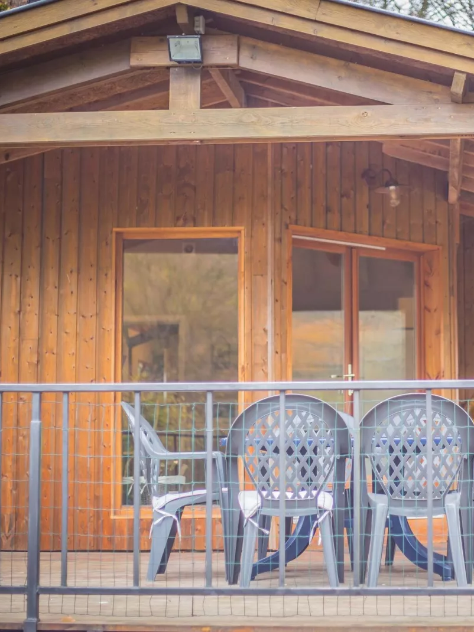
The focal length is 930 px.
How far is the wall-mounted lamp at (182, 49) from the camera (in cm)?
552.7
